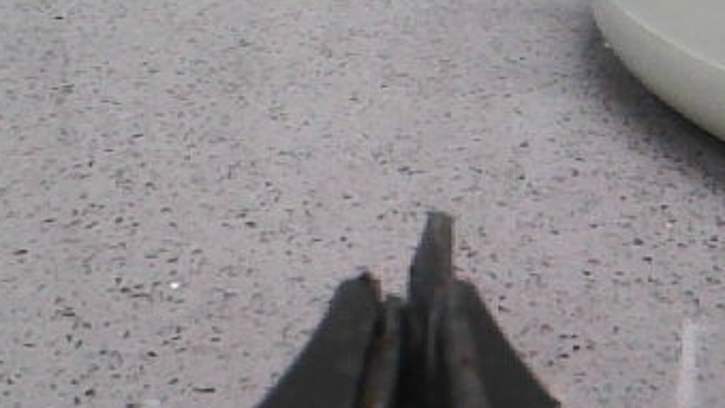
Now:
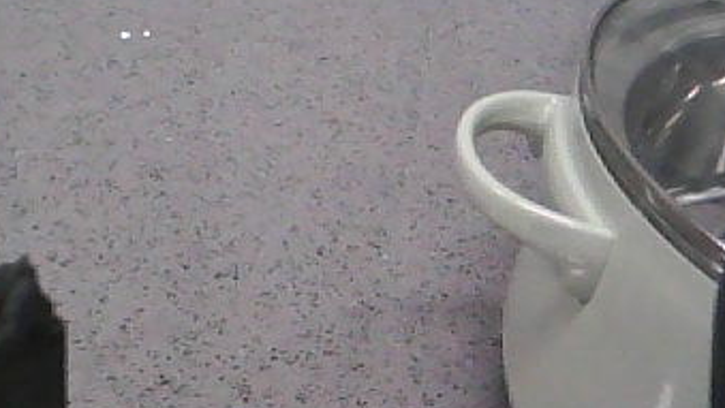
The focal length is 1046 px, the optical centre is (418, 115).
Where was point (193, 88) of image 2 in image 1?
out of view
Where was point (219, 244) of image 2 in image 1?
out of view
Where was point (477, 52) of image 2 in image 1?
out of view
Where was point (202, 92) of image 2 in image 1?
out of view
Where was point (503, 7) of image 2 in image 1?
out of view
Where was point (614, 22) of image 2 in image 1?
out of view
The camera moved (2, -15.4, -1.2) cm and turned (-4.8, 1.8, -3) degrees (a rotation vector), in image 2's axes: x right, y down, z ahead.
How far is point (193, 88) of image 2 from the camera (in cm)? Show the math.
Match in image 1: out of view, so can't triangulate
Estimated depth: about 54.3 cm
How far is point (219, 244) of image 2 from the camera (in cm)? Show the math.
Match in image 1: out of view, so can't triangulate
Estimated depth: about 44.2 cm
